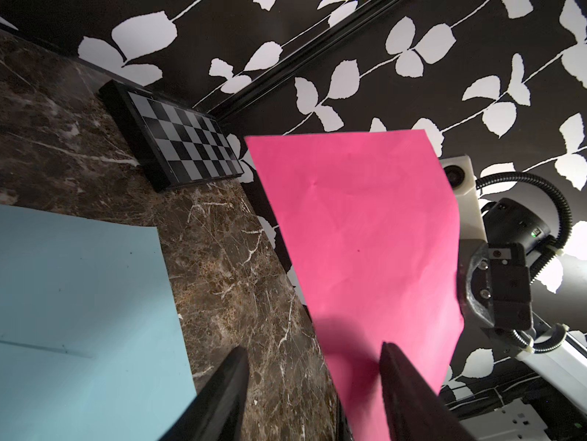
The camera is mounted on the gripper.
end effector aim correction toward the pink sheet near (362, 199) = right by 2cm, up by 4cm
TCP lateral offset to the blue sheet near (69, 287) = left by 20cm
the pink sheet near (362, 199) distance from lens = 11cm
forward gap from the jaw tips along the gripper's pointing direction to the blue sheet near (69, 287) = 9cm
